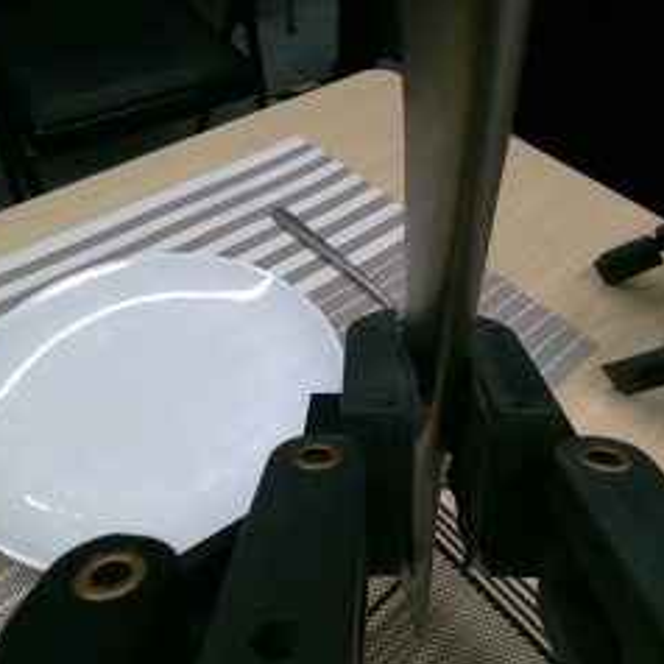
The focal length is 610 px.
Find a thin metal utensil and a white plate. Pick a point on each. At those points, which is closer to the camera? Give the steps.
Thin metal utensil: pixel (291, 224), depth ≈ 43.1 cm
White plate: pixel (135, 383), depth ≈ 33.0 cm
Comparison: 33.0 < 43.1
Answer: white plate
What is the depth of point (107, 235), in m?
0.414
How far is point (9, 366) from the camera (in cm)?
32.5
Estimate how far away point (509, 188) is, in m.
0.488
